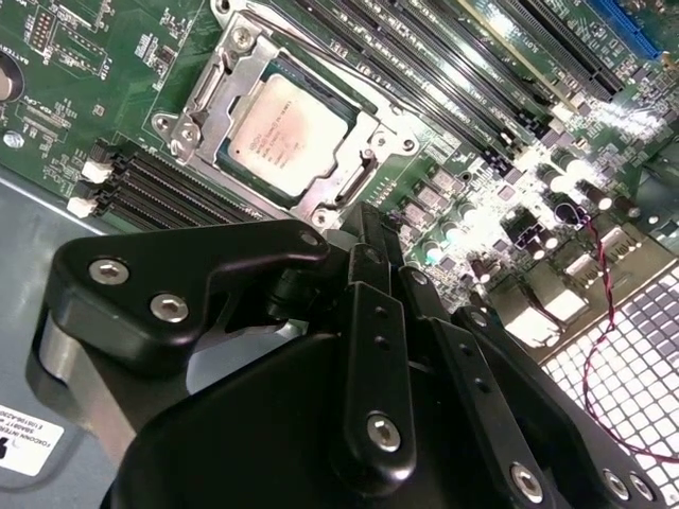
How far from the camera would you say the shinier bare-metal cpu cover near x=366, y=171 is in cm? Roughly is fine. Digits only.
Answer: 19
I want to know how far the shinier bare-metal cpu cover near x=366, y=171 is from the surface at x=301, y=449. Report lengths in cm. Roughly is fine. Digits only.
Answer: 15
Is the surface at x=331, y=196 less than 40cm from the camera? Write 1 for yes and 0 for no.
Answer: 1
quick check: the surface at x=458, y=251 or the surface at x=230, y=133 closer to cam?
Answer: surface at x=230, y=133
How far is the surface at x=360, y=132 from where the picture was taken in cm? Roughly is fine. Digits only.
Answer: 18
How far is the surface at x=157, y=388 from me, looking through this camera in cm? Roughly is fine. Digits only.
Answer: 7
